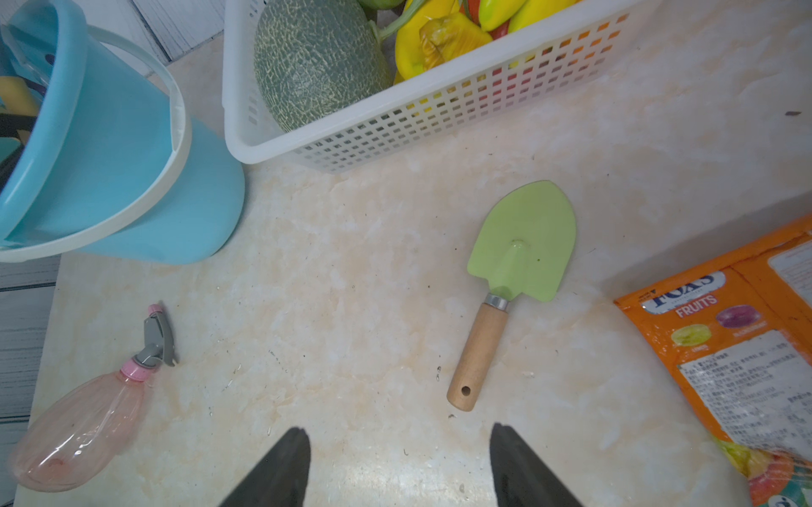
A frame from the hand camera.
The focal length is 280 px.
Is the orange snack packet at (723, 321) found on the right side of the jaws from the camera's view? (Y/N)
Y.
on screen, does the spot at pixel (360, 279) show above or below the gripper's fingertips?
Above.
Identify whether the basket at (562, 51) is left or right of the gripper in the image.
right
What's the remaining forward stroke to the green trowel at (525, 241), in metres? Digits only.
0.152
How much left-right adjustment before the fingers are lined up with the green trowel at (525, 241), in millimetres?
right: 100
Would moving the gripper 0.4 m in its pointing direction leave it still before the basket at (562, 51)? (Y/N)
N.
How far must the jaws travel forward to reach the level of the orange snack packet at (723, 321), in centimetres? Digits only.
7.5
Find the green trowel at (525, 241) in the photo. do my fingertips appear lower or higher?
Lower.
